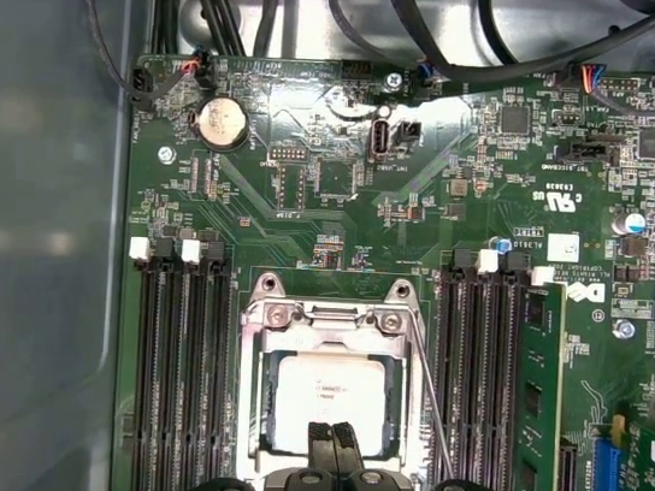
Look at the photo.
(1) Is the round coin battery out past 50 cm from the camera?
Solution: no
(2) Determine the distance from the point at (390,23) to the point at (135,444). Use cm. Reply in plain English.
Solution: As the crow flies, the point at (390,23) to the point at (135,444) is 22 cm.
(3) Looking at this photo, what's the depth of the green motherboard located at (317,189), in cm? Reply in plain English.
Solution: The green motherboard located at (317,189) appears at a camera distance of 20 cm.
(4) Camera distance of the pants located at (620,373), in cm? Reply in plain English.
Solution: I can't find the pants in this picture.
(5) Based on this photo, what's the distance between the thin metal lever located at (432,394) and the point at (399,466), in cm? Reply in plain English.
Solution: The point at (399,466) lies at a distance from the thin metal lever located at (432,394) of about 3 cm.
